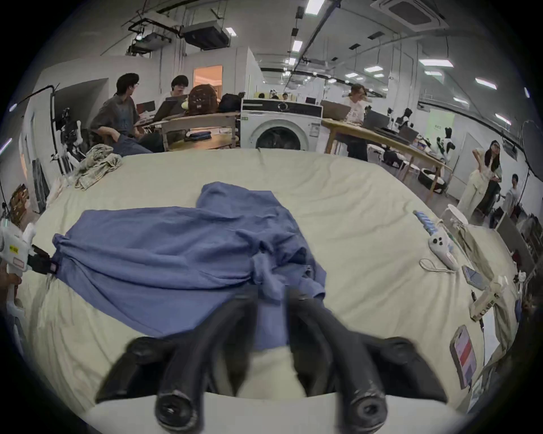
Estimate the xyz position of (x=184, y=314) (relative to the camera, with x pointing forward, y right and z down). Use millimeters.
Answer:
(169, -117, 130)

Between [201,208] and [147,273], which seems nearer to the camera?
[147,273]

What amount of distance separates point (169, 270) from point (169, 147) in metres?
1.641

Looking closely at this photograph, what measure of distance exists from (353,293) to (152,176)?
0.684 m

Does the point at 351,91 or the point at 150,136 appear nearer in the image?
the point at 150,136

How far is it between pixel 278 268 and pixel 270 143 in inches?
44.41

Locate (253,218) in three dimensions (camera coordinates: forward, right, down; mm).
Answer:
(313, -35, 3)

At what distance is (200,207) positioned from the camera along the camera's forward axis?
306 millimetres

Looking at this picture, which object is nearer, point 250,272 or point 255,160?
point 250,272

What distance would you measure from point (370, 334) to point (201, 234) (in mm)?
320

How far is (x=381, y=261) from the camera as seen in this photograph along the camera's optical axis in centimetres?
26.0

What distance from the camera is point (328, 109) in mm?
1203

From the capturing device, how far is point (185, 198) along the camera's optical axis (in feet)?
1.230

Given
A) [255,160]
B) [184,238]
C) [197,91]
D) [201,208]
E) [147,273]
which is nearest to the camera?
[147,273]

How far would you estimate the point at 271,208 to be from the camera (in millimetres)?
343

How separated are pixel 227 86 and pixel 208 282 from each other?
20.434 ft

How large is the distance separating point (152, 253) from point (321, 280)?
0.285 meters

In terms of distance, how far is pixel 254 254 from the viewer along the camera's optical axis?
0.227 m

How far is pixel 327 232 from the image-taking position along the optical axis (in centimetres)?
31.6

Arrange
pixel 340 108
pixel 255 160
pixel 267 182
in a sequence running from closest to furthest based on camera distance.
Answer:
pixel 267 182, pixel 255 160, pixel 340 108

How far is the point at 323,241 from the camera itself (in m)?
0.295

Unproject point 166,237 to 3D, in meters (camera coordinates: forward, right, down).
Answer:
(0.257, -0.197, 0.038)

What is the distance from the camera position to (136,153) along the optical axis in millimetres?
973
